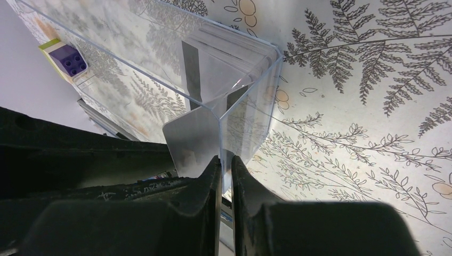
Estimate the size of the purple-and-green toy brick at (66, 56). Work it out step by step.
Actual span ≈ 4.9 cm
Opposite edges: (59, 47), (78, 73)
Span in pixels = √((78 - 59)² + (73 - 47)²) = 32 px
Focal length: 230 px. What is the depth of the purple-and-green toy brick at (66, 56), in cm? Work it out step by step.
Depth = focal length · actual span / span in pixels = 230 · 4.9 / 32 = 35.2 cm
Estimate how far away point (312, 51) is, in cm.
12.2
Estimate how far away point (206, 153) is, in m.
0.142
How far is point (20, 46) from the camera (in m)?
0.541
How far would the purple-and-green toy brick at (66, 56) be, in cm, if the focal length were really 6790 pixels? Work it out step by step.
Depth = focal length · actual span / span in pixels = 6790 · 4.9 / 32 = 1039.7 cm
